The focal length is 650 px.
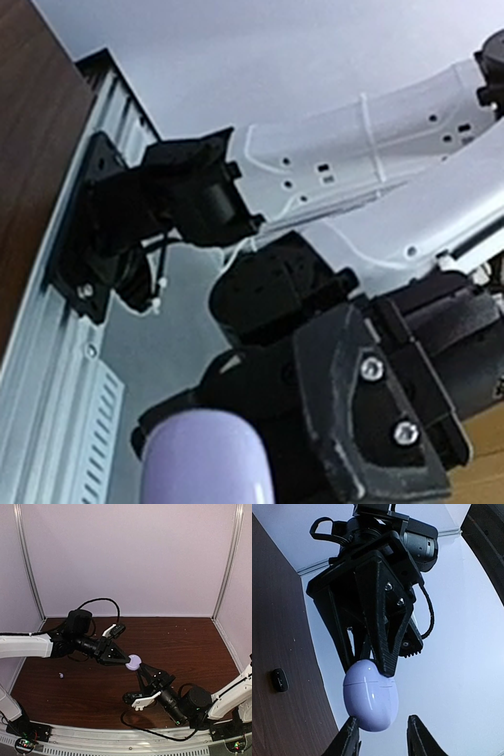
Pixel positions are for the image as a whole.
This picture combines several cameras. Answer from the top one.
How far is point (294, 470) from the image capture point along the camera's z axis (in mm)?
191

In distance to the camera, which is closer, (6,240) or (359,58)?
(6,240)

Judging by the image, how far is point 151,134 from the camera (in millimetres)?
741

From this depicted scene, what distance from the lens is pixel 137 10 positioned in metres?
0.640

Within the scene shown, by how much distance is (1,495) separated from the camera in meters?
0.349

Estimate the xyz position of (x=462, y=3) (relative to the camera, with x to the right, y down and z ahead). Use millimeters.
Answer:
(224, -262, 631)

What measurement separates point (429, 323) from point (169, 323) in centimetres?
40.5

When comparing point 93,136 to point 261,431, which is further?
point 93,136

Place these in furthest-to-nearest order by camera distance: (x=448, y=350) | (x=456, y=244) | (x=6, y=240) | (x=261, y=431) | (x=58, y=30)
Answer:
(x=58, y=30)
(x=6, y=240)
(x=456, y=244)
(x=448, y=350)
(x=261, y=431)

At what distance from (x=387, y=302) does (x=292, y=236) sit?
12.8 cm

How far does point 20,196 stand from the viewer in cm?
46.6

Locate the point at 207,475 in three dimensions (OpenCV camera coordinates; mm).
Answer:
(-6, 31, 86)

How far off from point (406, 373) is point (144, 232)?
35.6 centimetres

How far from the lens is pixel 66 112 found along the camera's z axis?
0.570 m

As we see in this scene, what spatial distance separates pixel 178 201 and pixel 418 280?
24.0 centimetres

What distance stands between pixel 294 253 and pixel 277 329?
43 mm

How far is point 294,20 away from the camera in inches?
25.55

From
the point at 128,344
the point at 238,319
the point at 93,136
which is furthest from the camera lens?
the point at 93,136

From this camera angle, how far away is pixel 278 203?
1.566 feet

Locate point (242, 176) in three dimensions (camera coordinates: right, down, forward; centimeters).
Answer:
(-0.7, -5.5, 47.1)

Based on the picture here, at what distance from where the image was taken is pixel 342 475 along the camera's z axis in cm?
14.6

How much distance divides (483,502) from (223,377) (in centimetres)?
289.1

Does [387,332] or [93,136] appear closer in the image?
[387,332]
